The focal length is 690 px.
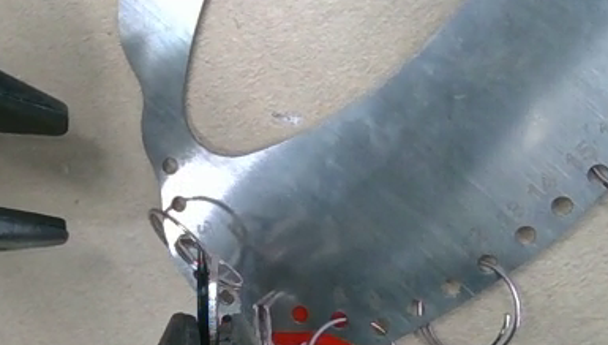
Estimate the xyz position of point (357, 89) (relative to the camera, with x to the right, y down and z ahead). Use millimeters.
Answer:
(12, -19, 164)

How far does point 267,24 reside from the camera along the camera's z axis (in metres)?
0.166

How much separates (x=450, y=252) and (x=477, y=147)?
24 mm

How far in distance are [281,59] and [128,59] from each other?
39 mm

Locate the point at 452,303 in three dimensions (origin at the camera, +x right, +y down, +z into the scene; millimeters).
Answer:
(34, 31, 164)

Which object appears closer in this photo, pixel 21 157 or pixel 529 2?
pixel 529 2

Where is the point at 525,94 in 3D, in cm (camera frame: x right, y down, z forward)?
(4.7, -1.6, 15.7)

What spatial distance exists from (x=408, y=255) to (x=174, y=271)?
59mm

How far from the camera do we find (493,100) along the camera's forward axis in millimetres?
158

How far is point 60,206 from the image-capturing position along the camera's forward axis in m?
0.179

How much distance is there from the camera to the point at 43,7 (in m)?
0.175

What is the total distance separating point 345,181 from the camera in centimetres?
16.5

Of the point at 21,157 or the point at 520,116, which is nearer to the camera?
the point at 520,116

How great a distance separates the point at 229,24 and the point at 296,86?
0.071 feet

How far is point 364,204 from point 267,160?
0.025 meters

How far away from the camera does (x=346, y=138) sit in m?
0.165

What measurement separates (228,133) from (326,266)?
0.132 feet

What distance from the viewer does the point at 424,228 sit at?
16.3 cm

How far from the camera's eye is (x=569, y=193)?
15.8cm

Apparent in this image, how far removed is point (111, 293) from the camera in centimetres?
17.9
